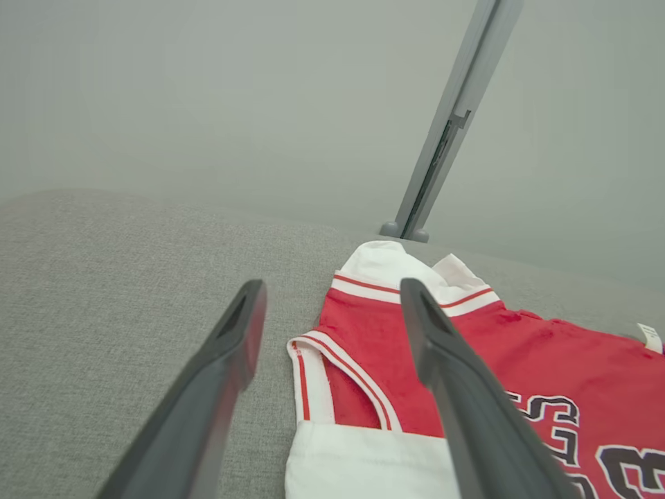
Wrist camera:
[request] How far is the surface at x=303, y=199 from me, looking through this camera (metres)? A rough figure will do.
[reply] It's 0.76 metres away.
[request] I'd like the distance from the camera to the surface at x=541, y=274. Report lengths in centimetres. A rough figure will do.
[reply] 47 centimetres or so.
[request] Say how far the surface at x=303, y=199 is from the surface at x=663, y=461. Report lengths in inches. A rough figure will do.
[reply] My estimate is 26 inches.
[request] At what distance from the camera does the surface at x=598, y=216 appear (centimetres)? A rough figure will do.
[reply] I'd say 77 centimetres.
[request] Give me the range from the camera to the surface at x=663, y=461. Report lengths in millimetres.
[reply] I'd estimate 224 millimetres.
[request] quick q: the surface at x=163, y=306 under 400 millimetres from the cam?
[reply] yes
